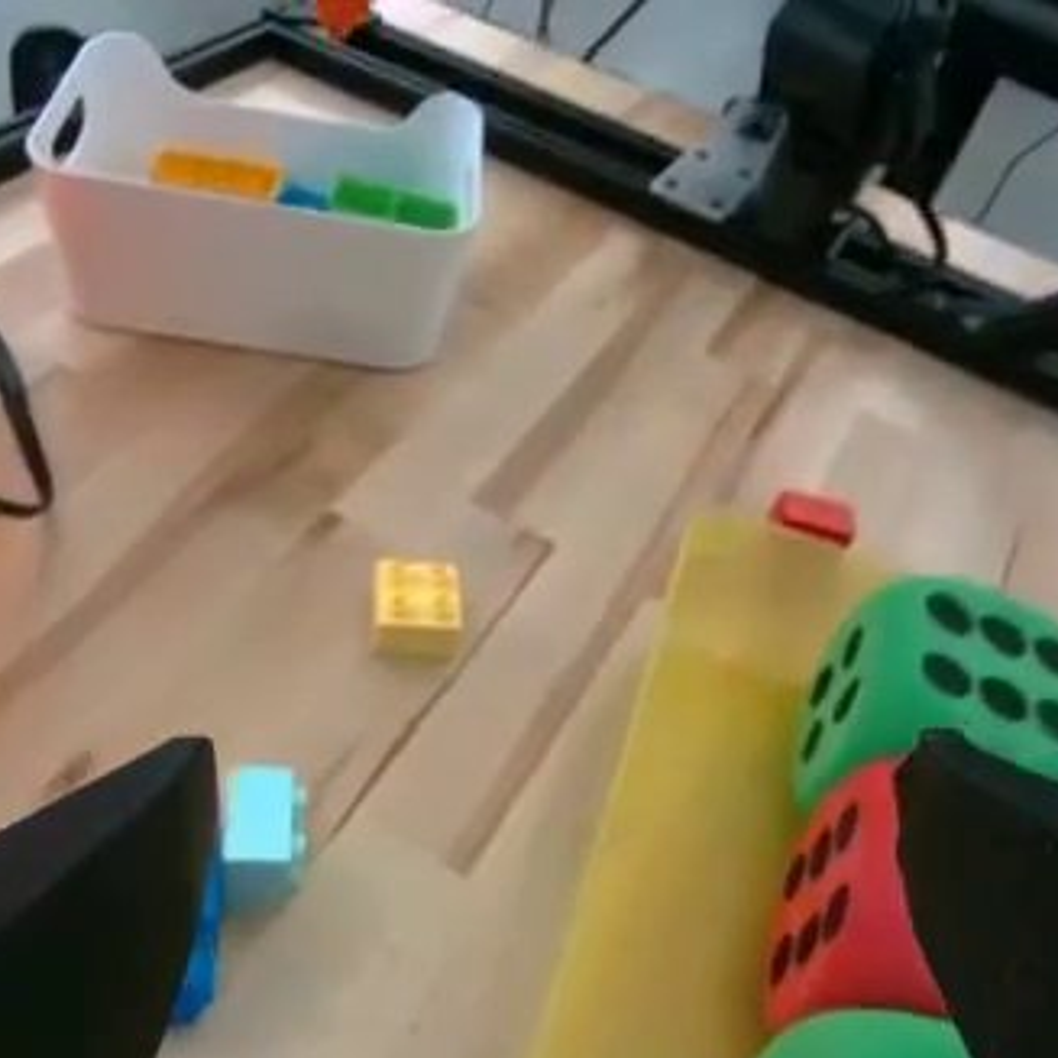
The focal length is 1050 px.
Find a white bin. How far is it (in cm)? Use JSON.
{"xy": [198, 263], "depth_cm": 46.3}
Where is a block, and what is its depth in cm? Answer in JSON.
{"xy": [946, 658], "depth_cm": 33.3}
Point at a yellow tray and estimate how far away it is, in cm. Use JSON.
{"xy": [651, 1024], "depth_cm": 32.4}
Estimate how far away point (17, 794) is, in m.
0.339
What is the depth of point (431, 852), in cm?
35.1
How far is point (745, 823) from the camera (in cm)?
37.7
